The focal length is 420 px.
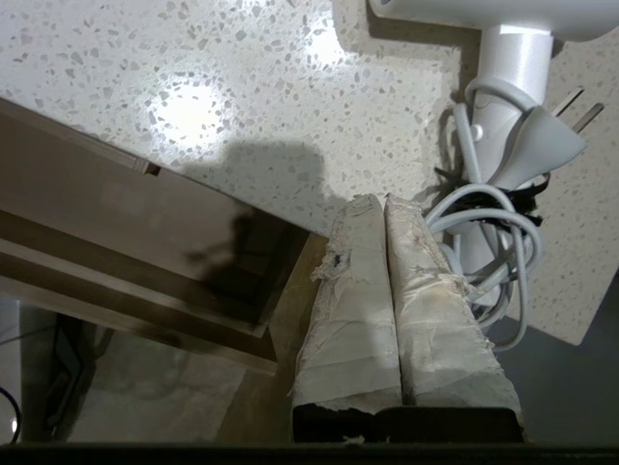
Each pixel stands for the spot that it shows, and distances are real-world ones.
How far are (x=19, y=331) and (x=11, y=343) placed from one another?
0.02 meters

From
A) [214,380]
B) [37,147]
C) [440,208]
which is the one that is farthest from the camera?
[214,380]

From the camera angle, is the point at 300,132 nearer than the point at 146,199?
Yes

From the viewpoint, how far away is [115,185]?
669 mm

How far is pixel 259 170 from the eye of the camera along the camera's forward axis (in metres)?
0.21

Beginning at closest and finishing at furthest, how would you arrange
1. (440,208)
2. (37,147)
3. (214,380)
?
1. (440,208)
2. (37,147)
3. (214,380)

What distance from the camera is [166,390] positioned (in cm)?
109.9

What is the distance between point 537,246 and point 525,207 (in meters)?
0.02

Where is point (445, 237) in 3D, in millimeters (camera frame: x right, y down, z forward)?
(75, 3, 218)

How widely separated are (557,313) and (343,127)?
0.630ft

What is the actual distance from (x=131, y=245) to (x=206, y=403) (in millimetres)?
615

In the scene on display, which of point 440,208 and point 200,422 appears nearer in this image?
point 440,208

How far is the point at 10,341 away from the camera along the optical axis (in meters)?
0.77

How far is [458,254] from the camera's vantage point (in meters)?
0.21

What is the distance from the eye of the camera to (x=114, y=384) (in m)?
1.07

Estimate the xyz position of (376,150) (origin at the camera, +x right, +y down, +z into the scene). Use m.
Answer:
(0.036, -0.043, 0.216)

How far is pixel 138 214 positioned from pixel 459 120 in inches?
23.56

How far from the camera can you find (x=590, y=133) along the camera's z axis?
24.0 cm

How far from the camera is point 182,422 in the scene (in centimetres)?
112.3

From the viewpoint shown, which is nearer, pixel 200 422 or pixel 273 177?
pixel 273 177

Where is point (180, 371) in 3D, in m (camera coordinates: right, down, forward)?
(-0.330, 0.362, 1.100)

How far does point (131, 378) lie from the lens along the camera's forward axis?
1073 millimetres
